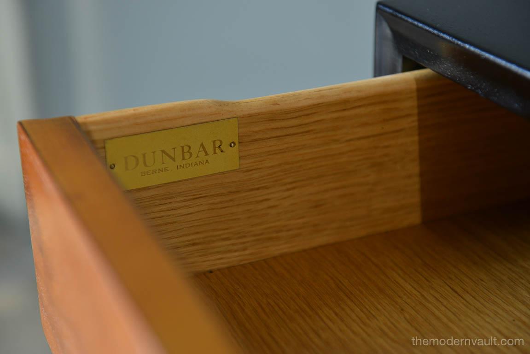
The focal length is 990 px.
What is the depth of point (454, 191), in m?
0.496
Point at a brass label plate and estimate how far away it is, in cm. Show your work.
Location: (174, 154)
Endpoints: (107, 165), (238, 142)
Size in pixels = sqrt((238 - 107)**2 + (165 - 142)**2) = 133 px
Real size ~ 5.6 cm
Distance from the camera = focal length * real size / size in pixels = 990 * 5.6 / 133 = 41.7 cm
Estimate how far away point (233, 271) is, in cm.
45.9
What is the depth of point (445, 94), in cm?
46.7
